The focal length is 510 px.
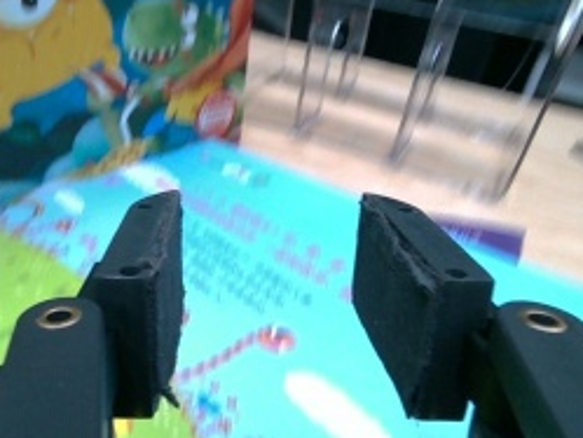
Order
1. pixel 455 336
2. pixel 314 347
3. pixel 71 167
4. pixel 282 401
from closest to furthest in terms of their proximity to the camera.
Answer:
pixel 455 336 → pixel 282 401 → pixel 314 347 → pixel 71 167

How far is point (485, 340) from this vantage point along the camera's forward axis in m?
0.075

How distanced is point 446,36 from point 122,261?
38.2 cm

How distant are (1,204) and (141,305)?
0.253 meters

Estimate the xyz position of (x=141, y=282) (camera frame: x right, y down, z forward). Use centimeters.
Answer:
(-2.1, 0.9, 6.9)

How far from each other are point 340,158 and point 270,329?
22.9cm

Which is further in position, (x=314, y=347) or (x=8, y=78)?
(x=8, y=78)

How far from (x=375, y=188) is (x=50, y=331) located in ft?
1.064

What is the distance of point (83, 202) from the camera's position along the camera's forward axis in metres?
0.282

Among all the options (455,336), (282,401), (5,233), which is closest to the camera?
(455,336)

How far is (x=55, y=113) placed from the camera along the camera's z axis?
0.272 meters

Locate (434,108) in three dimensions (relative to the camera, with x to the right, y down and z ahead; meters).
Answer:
(0.129, -0.101, 0.487)

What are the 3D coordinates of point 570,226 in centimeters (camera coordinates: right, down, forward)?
(18.3, 0.5, 36.1)

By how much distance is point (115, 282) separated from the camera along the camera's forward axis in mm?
68

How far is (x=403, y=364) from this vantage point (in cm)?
8.6

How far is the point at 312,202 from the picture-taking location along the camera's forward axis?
0.913 ft

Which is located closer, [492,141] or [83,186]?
[83,186]

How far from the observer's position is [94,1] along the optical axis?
0.256m

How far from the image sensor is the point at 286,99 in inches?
18.96

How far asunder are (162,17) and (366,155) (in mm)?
190

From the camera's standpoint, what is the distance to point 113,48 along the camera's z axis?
0.277m

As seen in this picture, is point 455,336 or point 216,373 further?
point 216,373

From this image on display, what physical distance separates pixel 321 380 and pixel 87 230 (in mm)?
152
